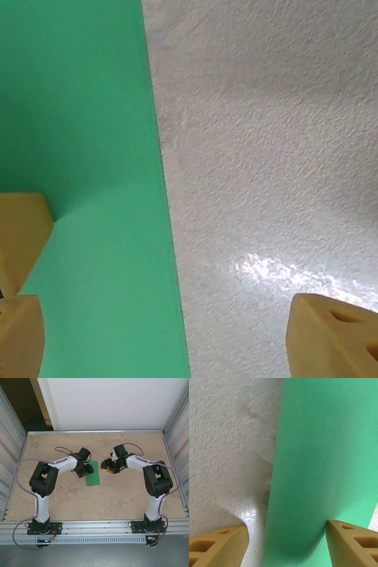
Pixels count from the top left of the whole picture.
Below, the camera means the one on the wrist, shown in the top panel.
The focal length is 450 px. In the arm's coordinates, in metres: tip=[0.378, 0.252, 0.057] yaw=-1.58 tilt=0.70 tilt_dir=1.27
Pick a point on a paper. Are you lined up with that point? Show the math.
Paper: pixel (63, 144)
Spot straight below the gripper: (266, 239)
Offset right in the image ≈ -0.079 m
Offset up in the image ≈ 0.015 m
Image right, in the arm's axes = (cos(yaw), sin(yaw)) = (cos(-1.58), sin(-1.58)) = (-0.009, -1.000)
Image up, in the arm's axes = (-sin(yaw), cos(yaw)) = (1.000, -0.009)
Move = offset right × image right + offset up × image up = -0.079 × (-0.009, -1.000) + 0.015 × (1.000, -0.009) = (0.016, 0.079) m
Target = tip + move = (0.378, 0.252) + (0.016, 0.079) = (0.394, 0.331) m
Distance to move = √(0.016² + 0.079²) = 0.081 m
Lined up (within 0.02 m)? 0.081 ≥ 0.02, so no
